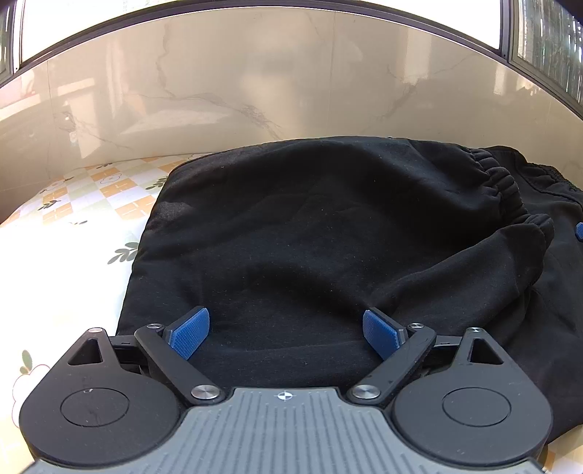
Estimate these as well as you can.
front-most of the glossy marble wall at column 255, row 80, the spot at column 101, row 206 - The spot at column 101, row 206.
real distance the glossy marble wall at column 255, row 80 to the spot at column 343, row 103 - 17.4 cm.
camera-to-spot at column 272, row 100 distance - 46.0 cm.
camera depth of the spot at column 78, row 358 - 6.6 cm.
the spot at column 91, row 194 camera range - 36.0 cm.
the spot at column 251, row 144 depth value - 51.5 cm.
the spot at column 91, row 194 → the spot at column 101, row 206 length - 7.7 cm.
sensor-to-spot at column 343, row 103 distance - 46.6 cm.
